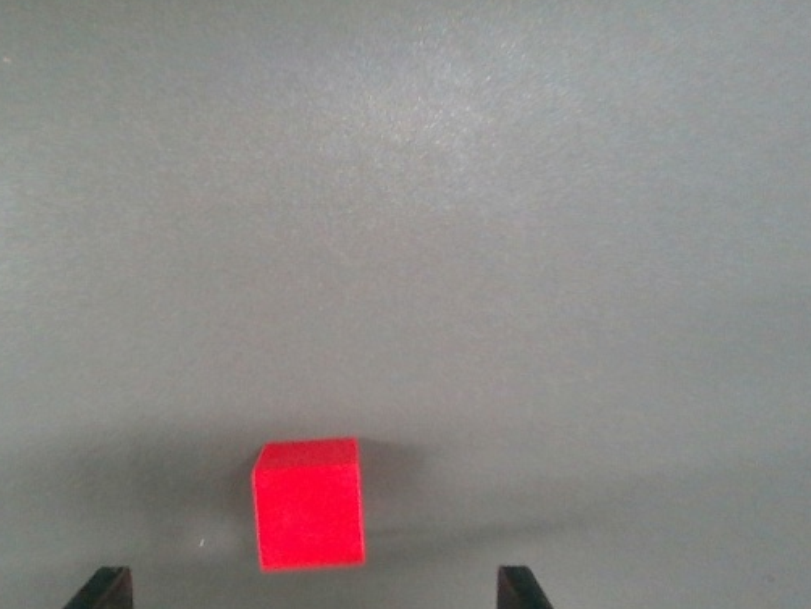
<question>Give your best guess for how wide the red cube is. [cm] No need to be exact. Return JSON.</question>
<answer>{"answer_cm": 3}</answer>
